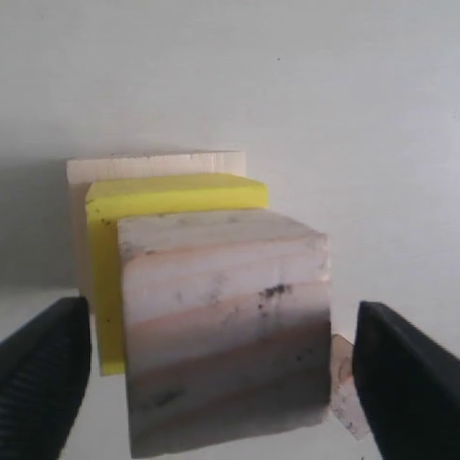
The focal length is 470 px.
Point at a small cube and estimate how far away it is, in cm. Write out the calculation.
Pixel: (226, 287)
Opposite edges: (125, 335), (330, 323)
Apparent size = sqrt((330 - 125)**2 + (335 - 323)**2) = 205 px
Real size ~ 5.1 cm
Distance = focal length * real size / apparent size = 470 * 5.1 / 205 = 11.7 cm
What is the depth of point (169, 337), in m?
0.109
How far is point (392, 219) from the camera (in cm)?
33.6
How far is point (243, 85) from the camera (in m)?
0.298
